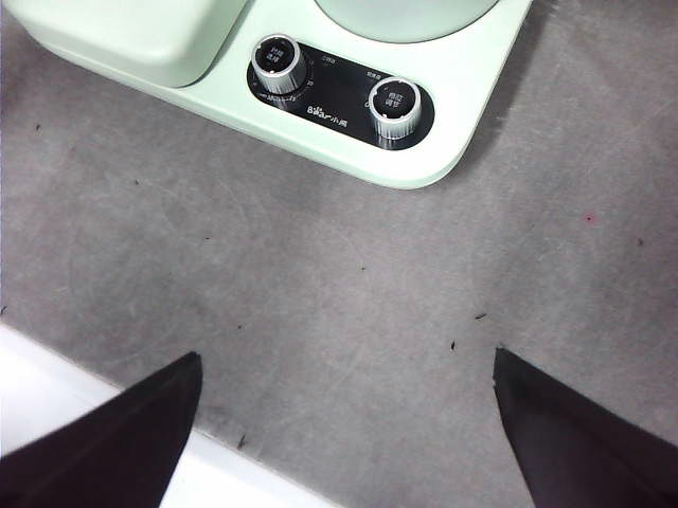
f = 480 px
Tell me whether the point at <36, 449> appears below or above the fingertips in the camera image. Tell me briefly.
The point at <36, 449> appears below the fingertips in the camera image.
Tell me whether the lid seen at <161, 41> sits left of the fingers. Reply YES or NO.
YES
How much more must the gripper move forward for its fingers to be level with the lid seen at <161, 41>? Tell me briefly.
The lid seen at <161, 41> is 0.239 m ahead.
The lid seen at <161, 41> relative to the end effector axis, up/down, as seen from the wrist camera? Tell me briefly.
0.087 m up.
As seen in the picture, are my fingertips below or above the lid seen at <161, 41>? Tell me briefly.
In the picture, the fingertips are below the lid seen at <161, 41>.
